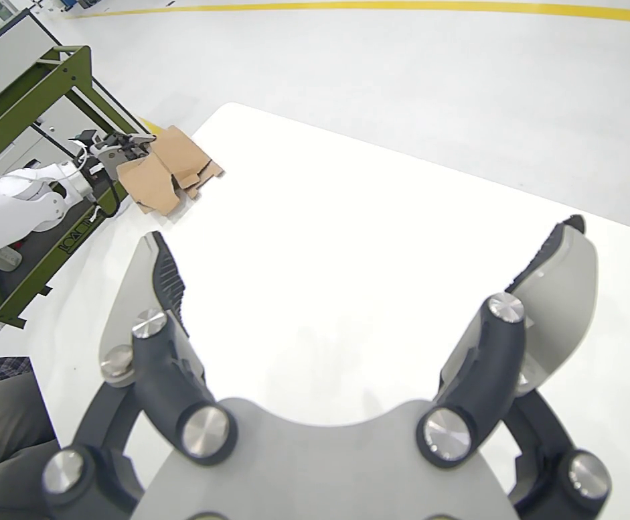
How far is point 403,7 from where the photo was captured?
171.8cm

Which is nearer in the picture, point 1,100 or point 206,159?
point 206,159

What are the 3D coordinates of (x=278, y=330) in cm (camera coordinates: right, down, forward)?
(-4.8, 8.4, 40.9)

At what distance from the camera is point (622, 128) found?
36.32 inches

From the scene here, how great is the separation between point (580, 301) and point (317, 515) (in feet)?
0.245

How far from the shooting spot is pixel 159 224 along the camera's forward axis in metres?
0.580

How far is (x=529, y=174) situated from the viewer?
99.5cm

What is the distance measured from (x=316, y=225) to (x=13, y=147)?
5.077 ft

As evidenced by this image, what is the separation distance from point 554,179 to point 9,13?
22.543ft

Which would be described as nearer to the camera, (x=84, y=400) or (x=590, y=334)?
(x=590, y=334)

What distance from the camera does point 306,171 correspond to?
504 mm

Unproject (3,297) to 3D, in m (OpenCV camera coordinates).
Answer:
(-0.908, 0.112, 0.957)

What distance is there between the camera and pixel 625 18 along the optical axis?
3.559 ft

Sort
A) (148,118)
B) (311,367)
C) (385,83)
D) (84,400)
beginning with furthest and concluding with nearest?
1. (148,118)
2. (385,83)
3. (84,400)
4. (311,367)

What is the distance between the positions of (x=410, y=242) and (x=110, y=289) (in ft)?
1.605

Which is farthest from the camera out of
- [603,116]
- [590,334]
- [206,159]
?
[603,116]

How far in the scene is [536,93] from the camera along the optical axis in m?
1.111

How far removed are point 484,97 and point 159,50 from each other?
2886 millimetres

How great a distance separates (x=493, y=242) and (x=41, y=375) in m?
0.690

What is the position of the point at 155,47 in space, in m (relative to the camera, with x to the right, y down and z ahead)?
(-1.529, -1.977, 2.778)

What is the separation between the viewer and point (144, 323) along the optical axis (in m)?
0.087

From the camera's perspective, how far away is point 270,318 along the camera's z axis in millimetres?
420

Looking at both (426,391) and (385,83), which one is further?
(385,83)
